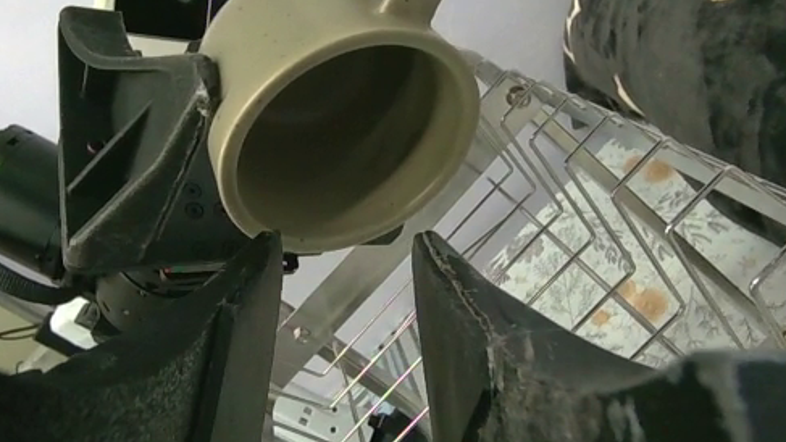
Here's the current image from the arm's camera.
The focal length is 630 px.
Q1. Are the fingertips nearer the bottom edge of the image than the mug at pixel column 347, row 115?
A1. Yes.

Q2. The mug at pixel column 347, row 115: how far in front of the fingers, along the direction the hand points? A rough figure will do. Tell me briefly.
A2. 5 cm more.

